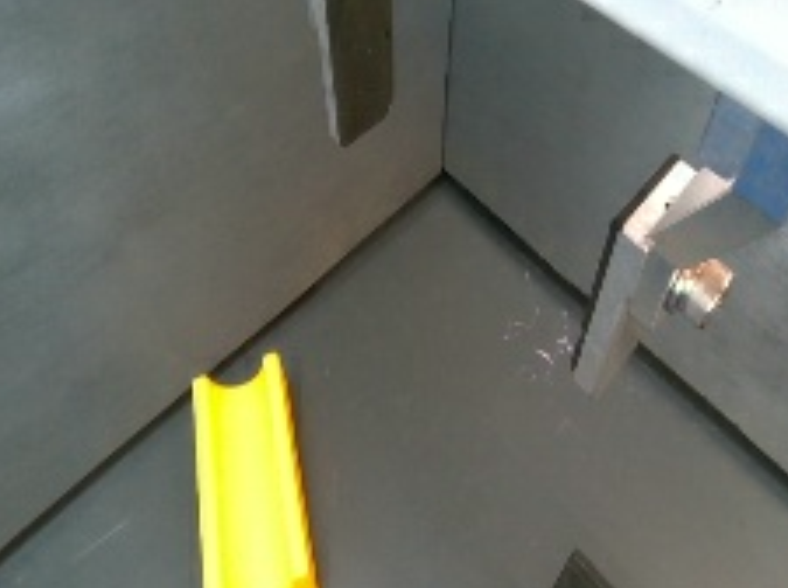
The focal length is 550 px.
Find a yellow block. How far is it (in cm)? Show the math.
Location: (253, 512)
Opposite edges: (199, 502), (303, 486)
Apparent size = √((303 − 199)² + (502 − 486)²) = 105 px
Actual size ≈ 5.1 cm
Depth = focal length × actual size ÷ apparent size = 550 × 5.1 ÷ 105 = 26.7 cm
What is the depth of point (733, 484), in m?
0.30
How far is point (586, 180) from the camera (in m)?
0.35
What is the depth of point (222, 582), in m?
0.25
